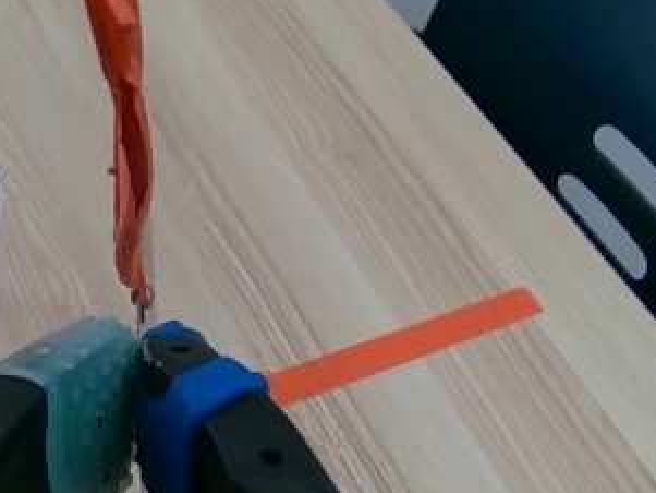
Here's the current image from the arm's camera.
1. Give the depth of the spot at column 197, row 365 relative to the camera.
10.9 centimetres.
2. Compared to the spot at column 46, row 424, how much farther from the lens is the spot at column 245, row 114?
46.9 centimetres.
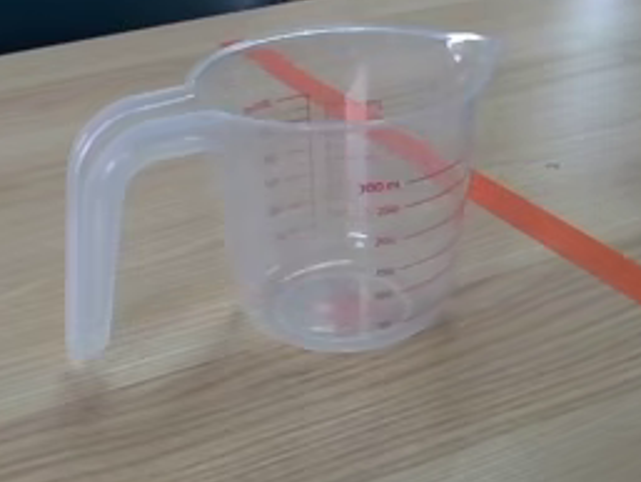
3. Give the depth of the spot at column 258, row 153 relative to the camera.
28.0 centimetres.
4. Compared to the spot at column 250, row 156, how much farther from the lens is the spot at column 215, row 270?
9.7 centimetres.
